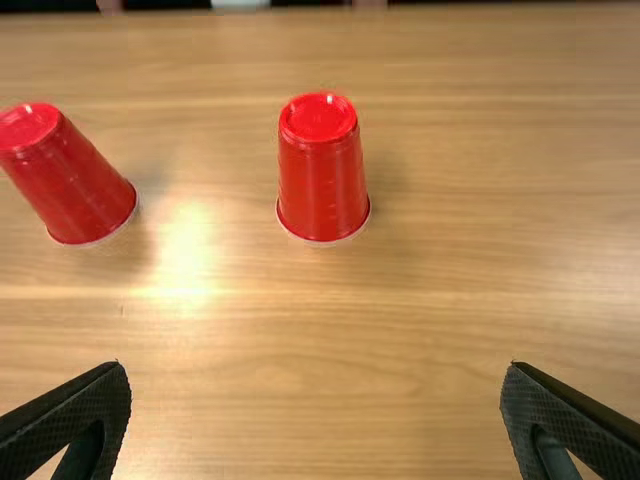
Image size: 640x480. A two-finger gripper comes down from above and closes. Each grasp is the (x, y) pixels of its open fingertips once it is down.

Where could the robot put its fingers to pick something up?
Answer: [[266, 156], [373, 151]]

